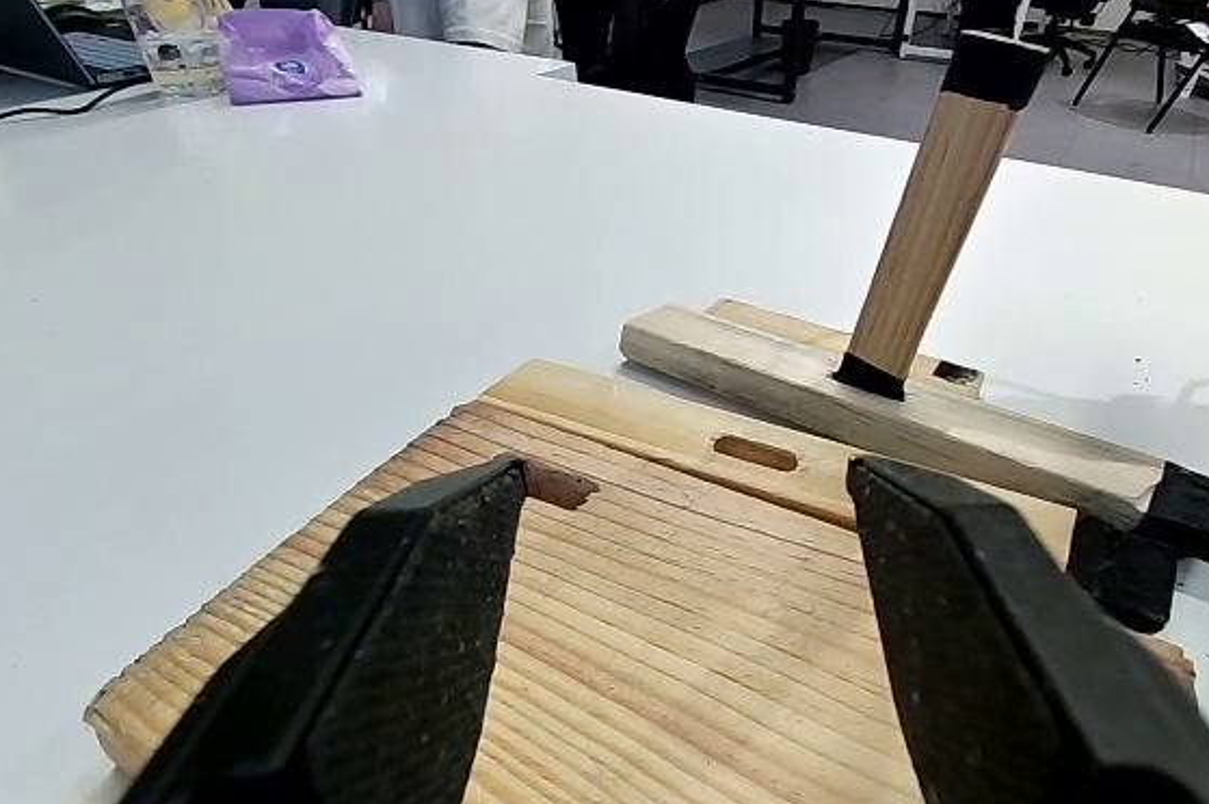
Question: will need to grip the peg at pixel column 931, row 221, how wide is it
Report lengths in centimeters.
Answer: 2.5 centimeters.

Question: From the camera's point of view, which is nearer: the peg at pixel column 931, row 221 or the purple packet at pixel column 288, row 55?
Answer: The peg.

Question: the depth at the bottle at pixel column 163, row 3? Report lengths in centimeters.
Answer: 60.1 centimeters.

